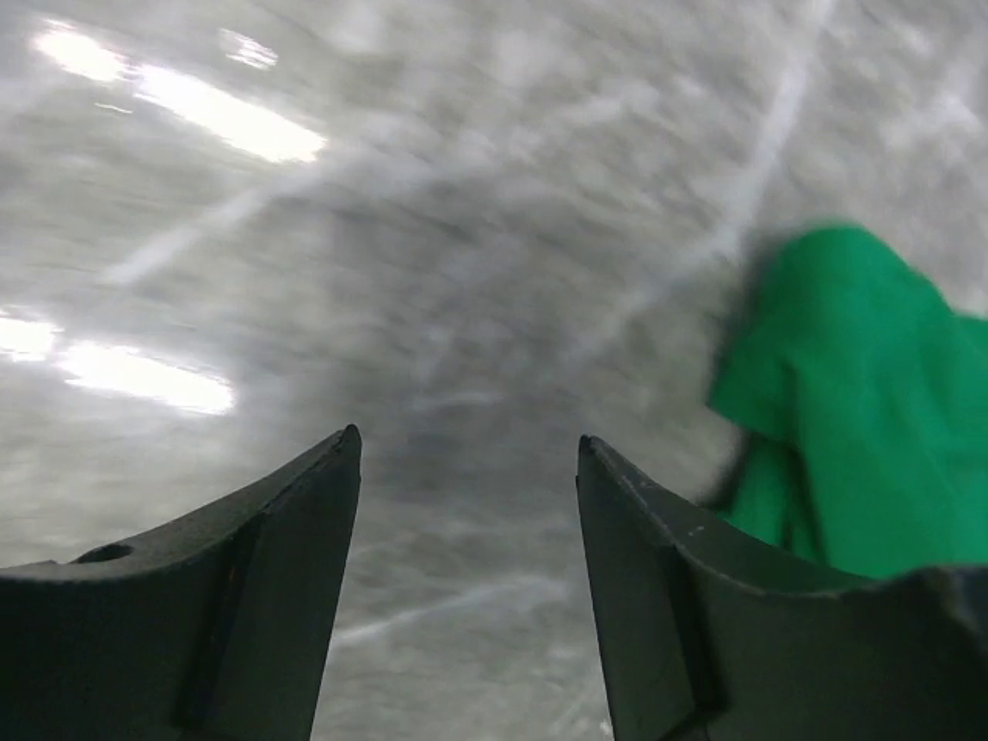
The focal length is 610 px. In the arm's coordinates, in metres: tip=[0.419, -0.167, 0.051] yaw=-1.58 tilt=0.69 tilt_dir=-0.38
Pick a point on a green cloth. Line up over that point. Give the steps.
Green cloth: at (856, 377)
Going straight down, the gripper lands at: (440, 406)
Offset right in the image ~ 0.104 m
Offset up in the image ~ 0.014 m
Image right, in the arm's axes = (cos(yaw), sin(yaw)) = (cos(-1.58), sin(-1.58)) = (-0.009, -1.000)
Image up, in the arm's axes = (-sin(yaw), cos(yaw)) = (1.000, -0.009)
Move = offset right * image right + offset up * image up = 0.104 * (-0.009, -1.000) + 0.014 * (1.000, -0.009) = (0.013, -0.104) m
Target = tip + move = (0.419, -0.167) + (0.013, -0.104) = (0.432, -0.271) m
Distance to move = sqrt(0.013**2 + (-0.104)**2) = 0.105 m
Lined up already (within 0.02 m)? 0.105 >= 0.02, so no
